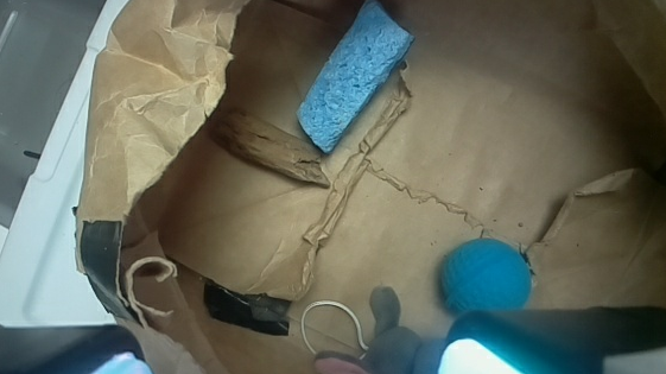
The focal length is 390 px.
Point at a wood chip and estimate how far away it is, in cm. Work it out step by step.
Pixel: (268, 146)
Opposite edges: (214, 120), (328, 179)
Apparent size = √((328 − 214)² + (179 − 120)²) = 128 px
Physical size ≈ 6.8 cm
Depth = focal length × physical size / apparent size = 390 × 6.8 / 128 = 20.7 cm
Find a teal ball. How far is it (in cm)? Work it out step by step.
Pixel: (486, 276)
Opposite edges: (440, 279), (531, 270)
Apparent size = √((531 − 440)² + (279 − 270)²) = 91 px
Physical size ≈ 4.2 cm
Depth = focal length × physical size / apparent size = 390 × 4.2 / 91 = 18.0 cm
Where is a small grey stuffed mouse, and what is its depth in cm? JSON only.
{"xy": [386, 355], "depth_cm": 18.9}
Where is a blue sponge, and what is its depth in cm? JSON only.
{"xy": [354, 74], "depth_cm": 18.1}
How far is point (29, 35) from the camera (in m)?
0.312
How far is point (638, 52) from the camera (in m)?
0.151
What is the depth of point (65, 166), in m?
0.228
